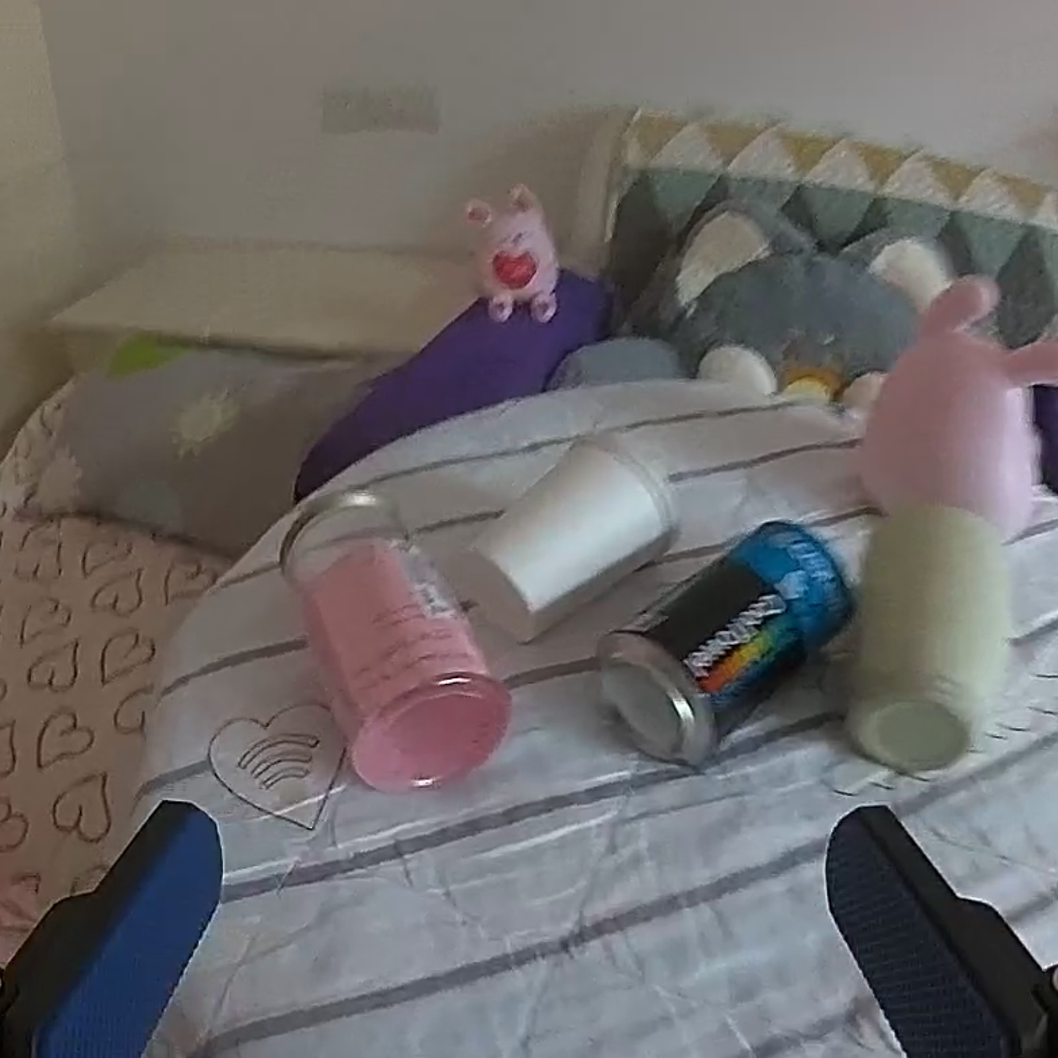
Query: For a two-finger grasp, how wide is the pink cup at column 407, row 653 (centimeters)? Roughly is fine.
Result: 6
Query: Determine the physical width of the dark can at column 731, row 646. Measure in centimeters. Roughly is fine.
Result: 6
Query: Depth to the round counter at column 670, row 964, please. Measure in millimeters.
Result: 273
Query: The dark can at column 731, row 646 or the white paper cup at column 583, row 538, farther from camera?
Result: white paper cup
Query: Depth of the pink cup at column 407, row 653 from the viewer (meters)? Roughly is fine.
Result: 0.31
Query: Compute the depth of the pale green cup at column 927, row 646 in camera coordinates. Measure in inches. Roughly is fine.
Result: 12
